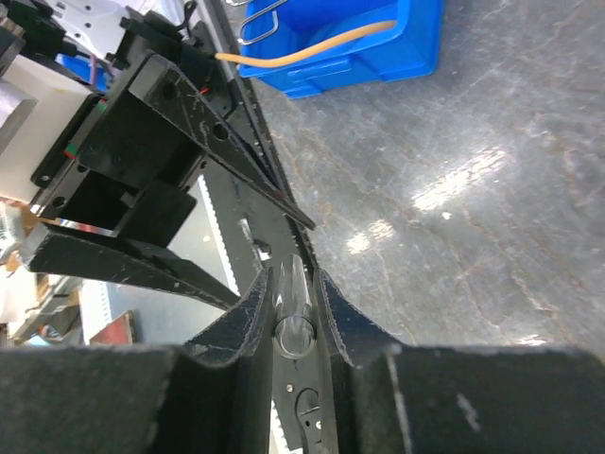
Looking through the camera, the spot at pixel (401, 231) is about 367 millimeters away.
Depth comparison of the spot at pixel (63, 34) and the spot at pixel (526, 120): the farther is the spot at pixel (526, 120).
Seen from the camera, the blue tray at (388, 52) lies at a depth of 330 millimeters.
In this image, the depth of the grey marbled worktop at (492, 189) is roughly 319 millimeters.
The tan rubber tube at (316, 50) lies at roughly 326 millimeters from the camera.
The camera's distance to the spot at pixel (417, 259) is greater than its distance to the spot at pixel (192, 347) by 280 millimeters.
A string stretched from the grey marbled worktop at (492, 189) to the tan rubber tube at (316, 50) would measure 196 millimeters.
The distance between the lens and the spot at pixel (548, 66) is 301 millimeters.
